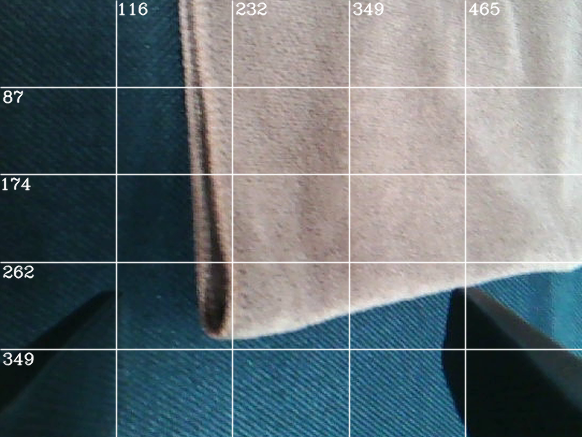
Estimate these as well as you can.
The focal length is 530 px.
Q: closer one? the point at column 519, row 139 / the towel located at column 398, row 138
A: towel located at column 398, row 138
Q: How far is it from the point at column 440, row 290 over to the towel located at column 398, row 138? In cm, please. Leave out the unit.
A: 6.3
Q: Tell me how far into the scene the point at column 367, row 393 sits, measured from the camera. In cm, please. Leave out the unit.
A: 19.7
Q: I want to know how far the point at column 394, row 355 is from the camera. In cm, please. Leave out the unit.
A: 20.2
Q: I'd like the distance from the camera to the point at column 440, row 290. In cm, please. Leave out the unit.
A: 20.8
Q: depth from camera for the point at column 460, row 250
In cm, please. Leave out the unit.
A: 21.2
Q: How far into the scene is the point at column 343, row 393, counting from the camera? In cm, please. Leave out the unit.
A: 19.1
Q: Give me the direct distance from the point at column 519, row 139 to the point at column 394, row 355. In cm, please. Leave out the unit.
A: 10.4
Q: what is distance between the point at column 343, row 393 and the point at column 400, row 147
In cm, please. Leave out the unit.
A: 9.0
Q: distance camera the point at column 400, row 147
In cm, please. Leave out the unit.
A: 19.1
